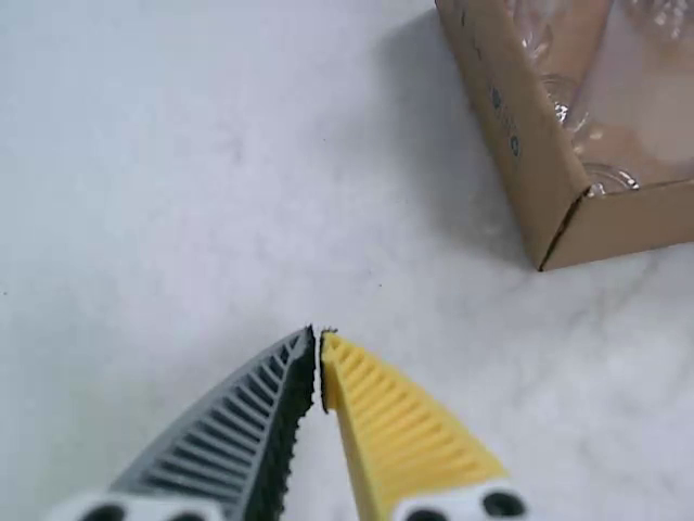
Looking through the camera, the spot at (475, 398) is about 17.1 cm away.
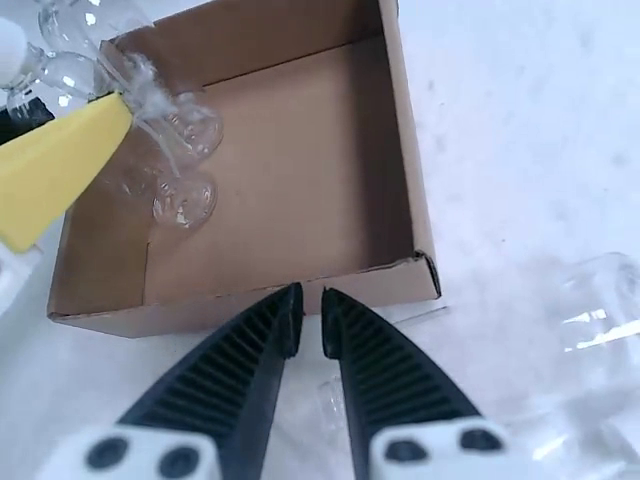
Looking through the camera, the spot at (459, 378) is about 17.8 cm away.
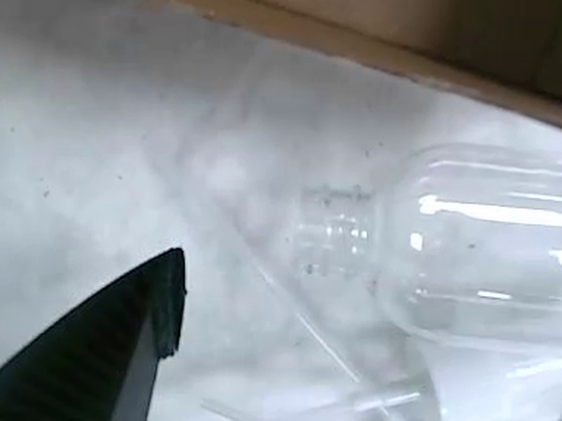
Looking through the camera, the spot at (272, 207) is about 16.1 cm away.
